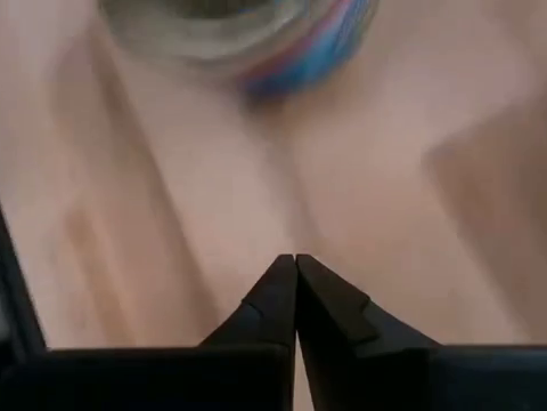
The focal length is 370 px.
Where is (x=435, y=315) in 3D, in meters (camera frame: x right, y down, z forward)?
(0.050, 0.034, 0.116)

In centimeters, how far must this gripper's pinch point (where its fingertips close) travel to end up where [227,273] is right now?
4.0

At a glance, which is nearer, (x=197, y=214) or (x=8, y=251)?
(x=197, y=214)

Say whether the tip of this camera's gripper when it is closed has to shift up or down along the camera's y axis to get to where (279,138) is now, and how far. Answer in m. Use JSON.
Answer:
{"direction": "up", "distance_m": 0.043}

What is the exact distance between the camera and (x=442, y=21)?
4.55 inches

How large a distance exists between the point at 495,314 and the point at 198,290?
100 millimetres

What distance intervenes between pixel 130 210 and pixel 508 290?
0.139 m

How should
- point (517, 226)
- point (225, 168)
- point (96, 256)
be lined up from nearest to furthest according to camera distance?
point (517, 226)
point (225, 168)
point (96, 256)

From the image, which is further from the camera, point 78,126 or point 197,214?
point 78,126

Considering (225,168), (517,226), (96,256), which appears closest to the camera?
(517,226)

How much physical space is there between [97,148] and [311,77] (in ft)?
0.323

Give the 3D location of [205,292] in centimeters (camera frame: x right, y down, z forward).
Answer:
(-2.6, 3.4, 14.3)

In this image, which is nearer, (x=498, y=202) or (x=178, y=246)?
(x=498, y=202)

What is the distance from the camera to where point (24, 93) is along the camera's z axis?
0.178 metres

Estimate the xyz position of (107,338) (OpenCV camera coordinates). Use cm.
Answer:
(-7.2, 5.8, 15.9)

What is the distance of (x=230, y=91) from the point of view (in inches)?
5.51

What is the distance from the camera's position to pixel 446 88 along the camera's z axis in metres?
0.115

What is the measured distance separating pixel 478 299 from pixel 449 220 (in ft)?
0.081

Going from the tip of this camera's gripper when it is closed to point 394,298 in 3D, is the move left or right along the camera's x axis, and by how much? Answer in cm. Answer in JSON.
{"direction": "right", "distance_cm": 3.1}

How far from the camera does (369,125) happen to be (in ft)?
0.403

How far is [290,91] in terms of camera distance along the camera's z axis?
13.2cm

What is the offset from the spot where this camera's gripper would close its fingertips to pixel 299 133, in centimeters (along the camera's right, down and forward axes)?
(0.1, -4.4, 2.1)

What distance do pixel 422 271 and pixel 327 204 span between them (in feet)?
0.119

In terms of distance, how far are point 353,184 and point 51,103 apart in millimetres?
145

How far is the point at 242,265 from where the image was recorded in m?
0.138

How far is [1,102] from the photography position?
0.602ft

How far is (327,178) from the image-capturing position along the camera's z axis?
12.7cm
